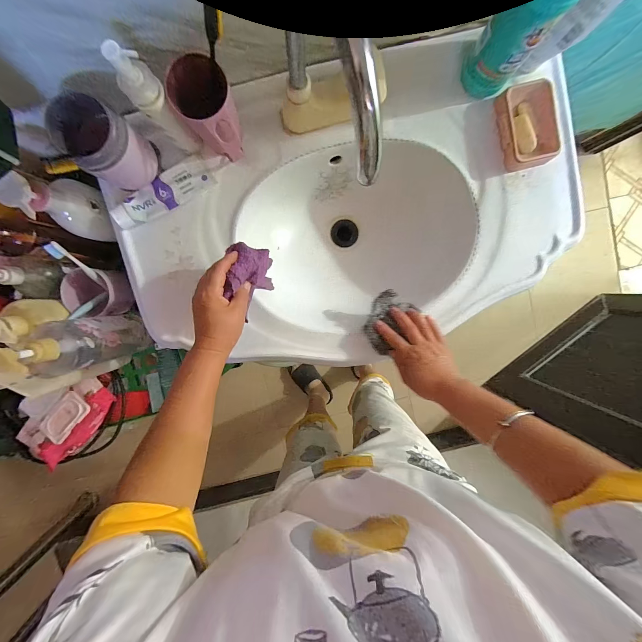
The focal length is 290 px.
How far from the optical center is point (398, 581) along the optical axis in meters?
0.19

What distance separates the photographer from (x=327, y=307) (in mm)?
553

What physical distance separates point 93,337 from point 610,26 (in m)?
1.06

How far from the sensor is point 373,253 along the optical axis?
633 mm

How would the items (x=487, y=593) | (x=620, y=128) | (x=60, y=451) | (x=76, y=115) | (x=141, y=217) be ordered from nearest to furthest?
(x=487, y=593)
(x=76, y=115)
(x=141, y=217)
(x=60, y=451)
(x=620, y=128)

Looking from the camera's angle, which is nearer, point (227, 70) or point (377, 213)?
point (227, 70)

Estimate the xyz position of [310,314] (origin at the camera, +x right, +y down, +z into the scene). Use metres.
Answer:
(-0.019, -0.013, 0.528)

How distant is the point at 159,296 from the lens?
19.30 inches

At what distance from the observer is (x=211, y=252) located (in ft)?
1.60

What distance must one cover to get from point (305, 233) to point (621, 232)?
1.43 metres

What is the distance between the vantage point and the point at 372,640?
0.549 ft

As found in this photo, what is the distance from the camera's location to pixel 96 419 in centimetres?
57.0

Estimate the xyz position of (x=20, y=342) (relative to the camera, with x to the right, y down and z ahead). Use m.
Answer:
(-0.445, 0.031, 0.423)

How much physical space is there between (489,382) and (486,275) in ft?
2.72

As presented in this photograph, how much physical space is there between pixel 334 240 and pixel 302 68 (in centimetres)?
31.5

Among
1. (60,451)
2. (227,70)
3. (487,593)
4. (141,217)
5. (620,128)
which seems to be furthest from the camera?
(620,128)

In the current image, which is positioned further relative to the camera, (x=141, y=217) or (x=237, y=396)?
(x=237, y=396)

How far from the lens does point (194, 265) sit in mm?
482

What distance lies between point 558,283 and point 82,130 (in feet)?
5.49

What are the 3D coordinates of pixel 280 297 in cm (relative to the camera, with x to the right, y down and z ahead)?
(-7.5, -4.4, 52.8)

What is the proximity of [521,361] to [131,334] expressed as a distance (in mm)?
1321

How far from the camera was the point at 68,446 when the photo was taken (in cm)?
56.4

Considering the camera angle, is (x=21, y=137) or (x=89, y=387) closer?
(x=21, y=137)
